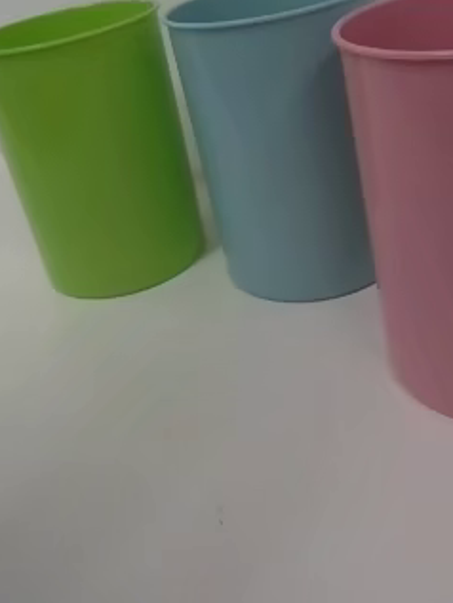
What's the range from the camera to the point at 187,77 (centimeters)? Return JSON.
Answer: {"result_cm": 52.1}
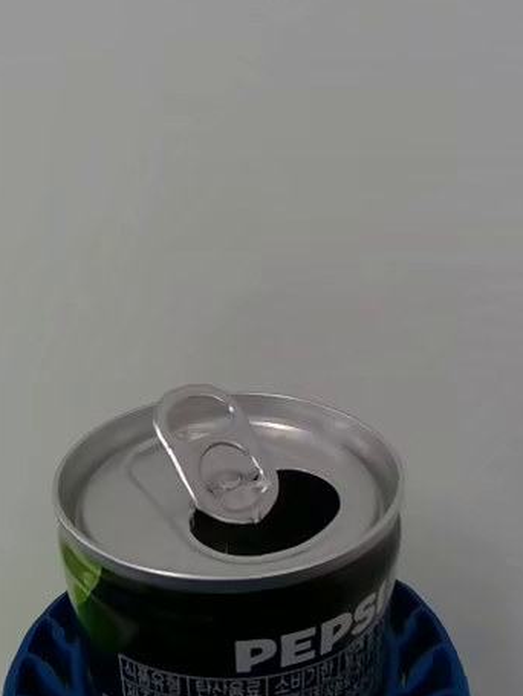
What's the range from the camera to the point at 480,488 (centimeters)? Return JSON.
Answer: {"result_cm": 20.0}
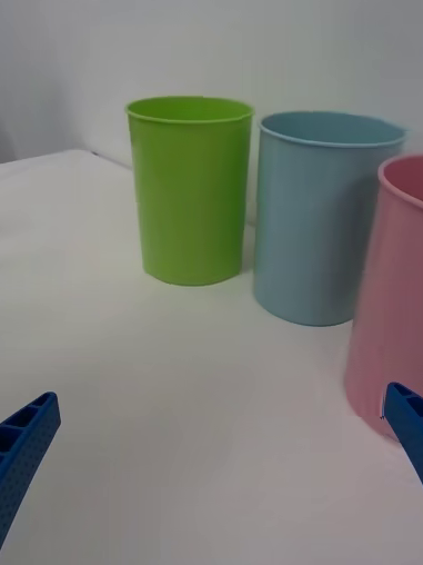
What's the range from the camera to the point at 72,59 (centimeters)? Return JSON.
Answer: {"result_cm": 103.4}
